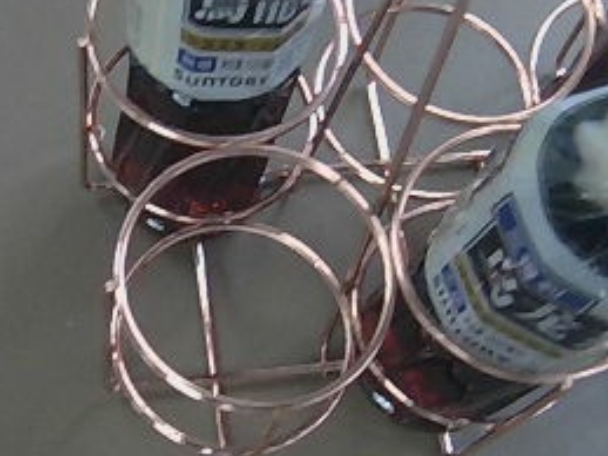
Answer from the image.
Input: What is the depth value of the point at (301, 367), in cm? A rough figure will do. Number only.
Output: 44
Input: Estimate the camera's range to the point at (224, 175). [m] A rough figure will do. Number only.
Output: 0.41
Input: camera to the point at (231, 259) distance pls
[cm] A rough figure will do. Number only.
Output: 46
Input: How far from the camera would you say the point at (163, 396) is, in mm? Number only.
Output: 426
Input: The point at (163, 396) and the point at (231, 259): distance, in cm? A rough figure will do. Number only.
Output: 7
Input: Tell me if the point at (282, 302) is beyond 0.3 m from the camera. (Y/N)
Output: Y.
